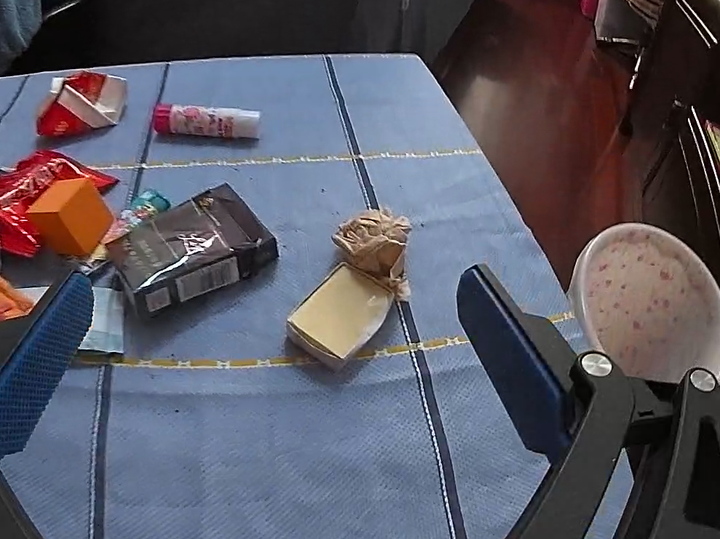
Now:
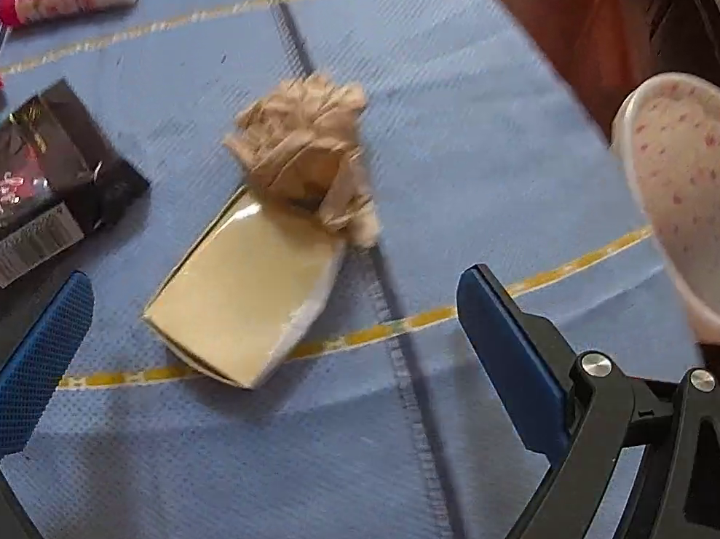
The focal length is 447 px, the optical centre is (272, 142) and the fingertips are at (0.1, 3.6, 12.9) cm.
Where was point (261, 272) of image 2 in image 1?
[352, 305]
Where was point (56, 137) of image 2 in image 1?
[225, 218]
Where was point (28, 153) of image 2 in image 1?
[206, 224]
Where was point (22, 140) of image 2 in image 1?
[201, 216]
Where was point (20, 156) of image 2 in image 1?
[200, 225]
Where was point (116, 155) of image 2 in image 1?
[269, 235]
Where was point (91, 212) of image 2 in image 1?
[246, 266]
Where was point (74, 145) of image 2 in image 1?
[238, 225]
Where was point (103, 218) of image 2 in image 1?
[250, 271]
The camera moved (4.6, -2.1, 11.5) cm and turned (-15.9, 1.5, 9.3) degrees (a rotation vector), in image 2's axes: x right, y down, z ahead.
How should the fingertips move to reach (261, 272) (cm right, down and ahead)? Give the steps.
In image 1: (352, 305)
Lens distortion: too large to triangulate
Depth by eye ≈ 11.7 cm
Right of the camera = (x - centre x) · depth / focal length = (261 - 272) · 11.7 / 447 = -0.3 cm
Down from the camera = (y - centre y) · depth / focal length = (272 - 142) · 11.7 / 447 = 3.4 cm
From the fingertips = (right, down, depth) - fingertips = (-0.3, 3.4, 11.7) - (0.1, 3.6, 12.9) = (-0.4, -0.2, -1.2) cm
Is that point where the fingertips would close? yes
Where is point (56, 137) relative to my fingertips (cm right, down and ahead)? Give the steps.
In image 1: (225, 218)
Lens distortion: too large to triangulate
Depth by eye ≈ 14.5 cm
Right of the camera ≈ -7.6 cm
Down from the camera ≈ -0.2 cm
From the fingertips = (right, down, depth) - fingertips = (-7.6, -0.2, 14.5) - (0.1, 3.6, 12.9) = (-7.7, -3.8, 1.6) cm
Is that point where the fingertips would close? no
